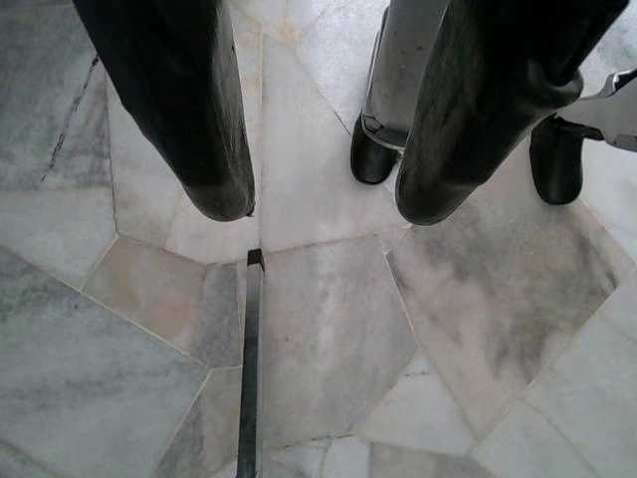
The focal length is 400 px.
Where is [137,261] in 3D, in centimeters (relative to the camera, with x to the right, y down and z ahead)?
(-28.3, 4.4, 63.1)

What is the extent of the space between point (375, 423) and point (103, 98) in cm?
66.7

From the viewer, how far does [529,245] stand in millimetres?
635

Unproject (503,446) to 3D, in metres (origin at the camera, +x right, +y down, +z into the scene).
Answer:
(0.294, 0.340, 0.643)

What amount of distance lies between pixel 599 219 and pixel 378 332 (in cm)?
39.1

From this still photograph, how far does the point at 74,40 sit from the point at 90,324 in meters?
0.441

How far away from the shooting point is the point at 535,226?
634 millimetres

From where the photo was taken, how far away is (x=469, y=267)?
63.7 centimetres

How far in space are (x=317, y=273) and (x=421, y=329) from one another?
7.39 inches

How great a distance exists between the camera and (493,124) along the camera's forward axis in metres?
0.062

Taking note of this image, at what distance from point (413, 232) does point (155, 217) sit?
40.4 cm

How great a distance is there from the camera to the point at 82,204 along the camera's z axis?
630 millimetres

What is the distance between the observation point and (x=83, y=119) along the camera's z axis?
24.72 inches

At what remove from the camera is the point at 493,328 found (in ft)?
2.097

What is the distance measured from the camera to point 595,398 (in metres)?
0.645

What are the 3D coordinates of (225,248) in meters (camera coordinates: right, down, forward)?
(-0.146, 0.023, 0.630)

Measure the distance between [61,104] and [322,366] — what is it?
1.894 ft

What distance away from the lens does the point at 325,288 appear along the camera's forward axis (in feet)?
2.082
